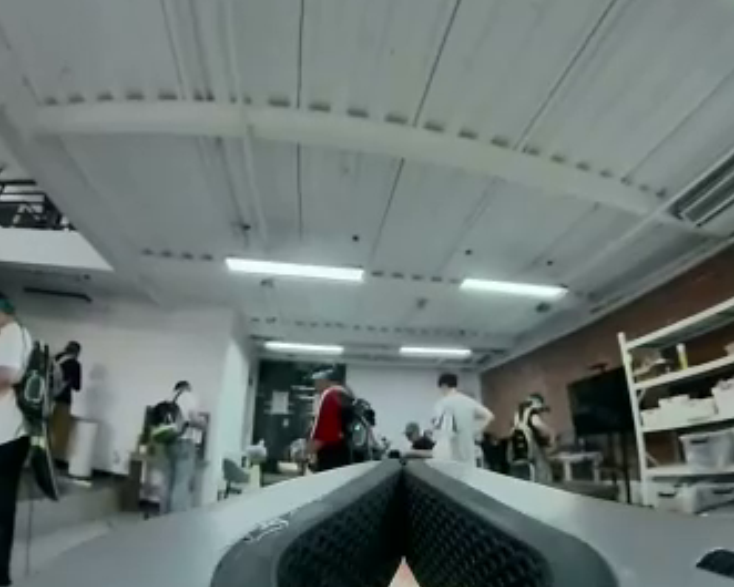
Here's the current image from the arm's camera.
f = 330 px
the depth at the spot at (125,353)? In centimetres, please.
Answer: 398.0 centimetres from the camera.
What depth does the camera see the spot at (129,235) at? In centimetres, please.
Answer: The spot at (129,235) sits about 312.9 centimetres away.
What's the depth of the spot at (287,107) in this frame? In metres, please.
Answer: I'd say 1.879 metres.
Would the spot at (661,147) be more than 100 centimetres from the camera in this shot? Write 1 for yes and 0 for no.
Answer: 1
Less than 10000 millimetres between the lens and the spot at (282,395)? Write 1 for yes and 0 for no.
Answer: 1
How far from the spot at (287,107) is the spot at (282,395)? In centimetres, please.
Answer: About 450.4 centimetres, straight-line.
